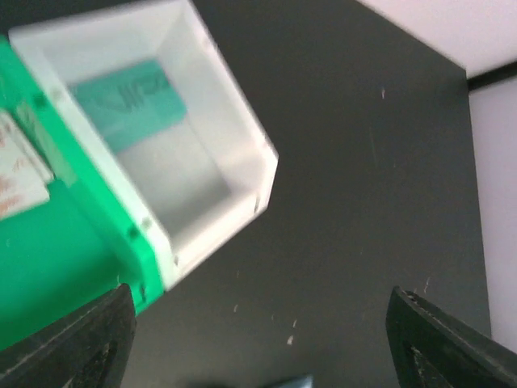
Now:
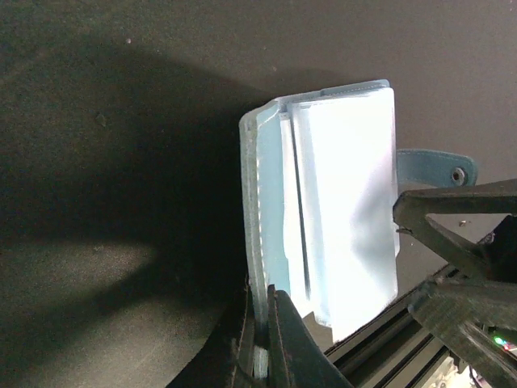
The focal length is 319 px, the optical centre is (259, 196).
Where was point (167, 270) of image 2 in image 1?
out of view
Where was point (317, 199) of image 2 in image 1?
out of view
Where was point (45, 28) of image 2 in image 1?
out of view
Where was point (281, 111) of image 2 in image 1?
out of view
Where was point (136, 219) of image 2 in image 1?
out of view
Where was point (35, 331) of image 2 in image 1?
out of view
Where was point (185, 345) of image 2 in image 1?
out of view
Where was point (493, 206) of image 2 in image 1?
moved
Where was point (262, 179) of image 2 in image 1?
out of view
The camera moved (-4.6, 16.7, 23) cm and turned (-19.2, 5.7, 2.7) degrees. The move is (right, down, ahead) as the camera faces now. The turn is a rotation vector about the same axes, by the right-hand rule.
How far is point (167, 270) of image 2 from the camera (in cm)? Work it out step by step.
Match in image 1: out of view, so can't triangulate
Depth ~ 10.7 cm
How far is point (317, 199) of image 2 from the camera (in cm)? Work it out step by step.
Match in image 1: out of view, so can't triangulate
Depth ~ 13.0 cm
